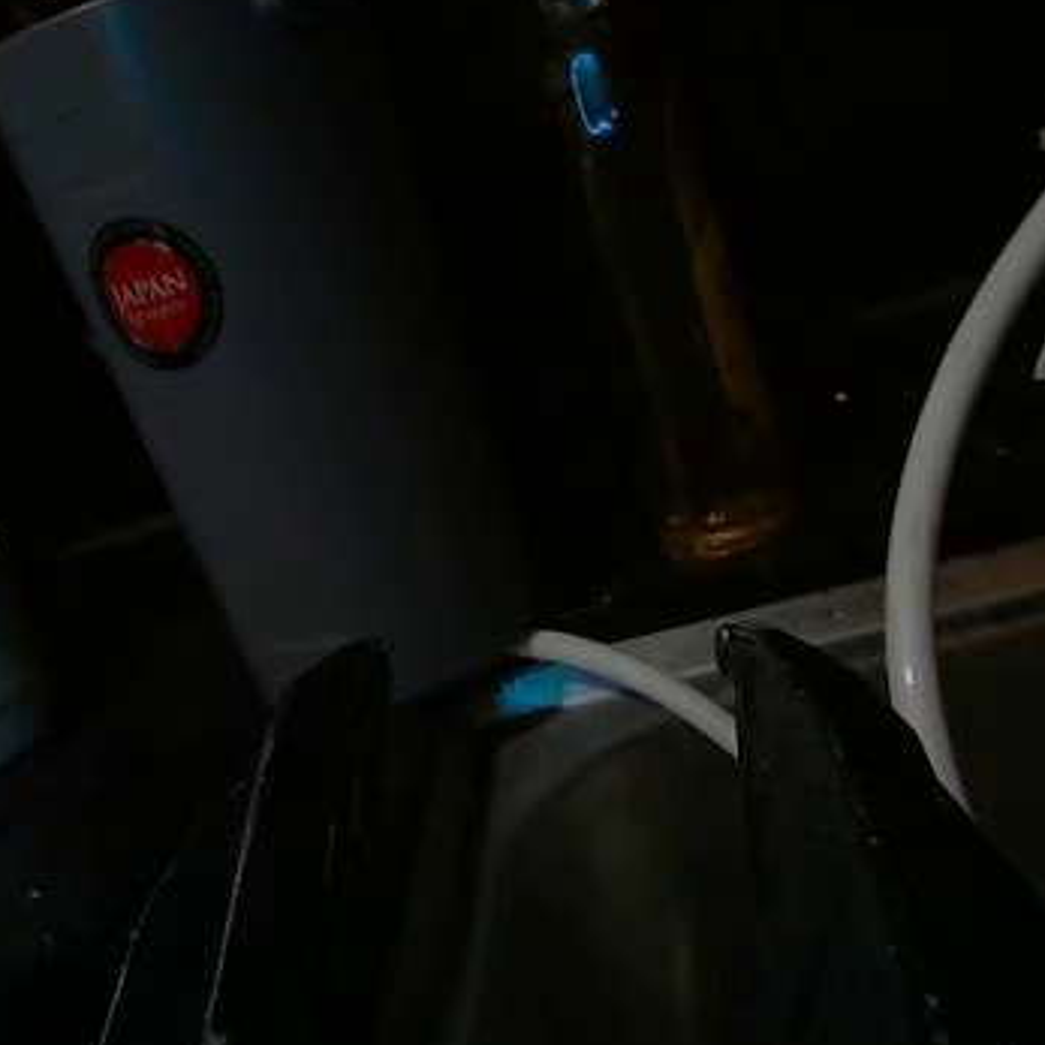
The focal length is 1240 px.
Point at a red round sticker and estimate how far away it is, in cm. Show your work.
Pixel: (161, 299)
Edges: (128, 230), (191, 356)
Apparent size = √((191 − 128)² + (356 − 230)²) = 141 px
True size ≈ 4.2 cm
Depth = focal length × true size ÷ apparent size = 1240 × 4.2 ÷ 141 = 36.9 cm
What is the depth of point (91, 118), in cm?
36.4
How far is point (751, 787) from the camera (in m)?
0.100
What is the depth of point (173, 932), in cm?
7.2
